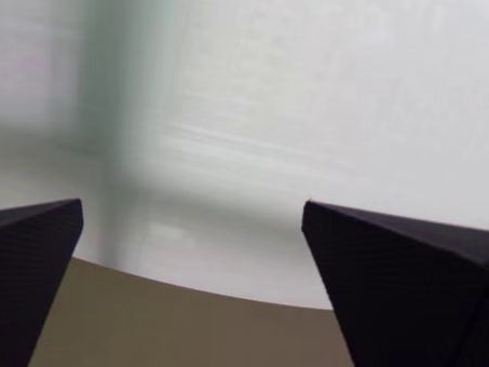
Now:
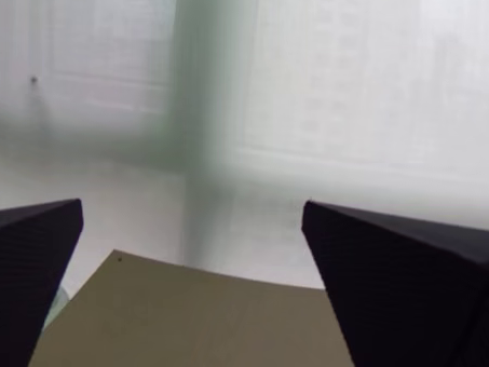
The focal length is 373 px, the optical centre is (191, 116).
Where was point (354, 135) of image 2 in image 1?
[292, 161]
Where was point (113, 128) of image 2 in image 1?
[18, 127]
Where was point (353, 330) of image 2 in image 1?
on the gripper
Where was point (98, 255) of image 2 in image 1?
hidden
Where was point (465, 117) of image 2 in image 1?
[425, 156]
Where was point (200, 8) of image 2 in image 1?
[114, 0]
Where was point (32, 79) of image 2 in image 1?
out of view
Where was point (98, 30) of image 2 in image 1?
out of view
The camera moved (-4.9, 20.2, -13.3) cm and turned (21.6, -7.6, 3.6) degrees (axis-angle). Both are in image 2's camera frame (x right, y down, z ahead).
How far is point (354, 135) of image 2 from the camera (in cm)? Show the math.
In image 1: (292, 161)
Lens distortion: too large to triangulate
Depth by eye ≈ 56.7 cm
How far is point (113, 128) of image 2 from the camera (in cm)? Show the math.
In image 1: (18, 127)
Lens distortion: too large to triangulate
Depth by eye ≈ 63.2 cm
